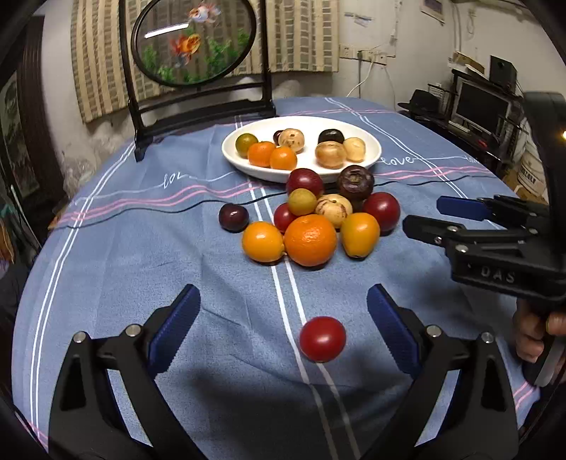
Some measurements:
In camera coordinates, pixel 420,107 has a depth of 975 mm.
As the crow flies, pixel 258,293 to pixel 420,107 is 1397 mm.
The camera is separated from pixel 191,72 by 387 mm.
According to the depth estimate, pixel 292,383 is 114 mm from the camera.
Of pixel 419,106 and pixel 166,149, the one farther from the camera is pixel 419,106.
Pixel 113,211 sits 250 mm from the camera.
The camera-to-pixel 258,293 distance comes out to 173 mm.
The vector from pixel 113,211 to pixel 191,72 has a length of 369 mm.
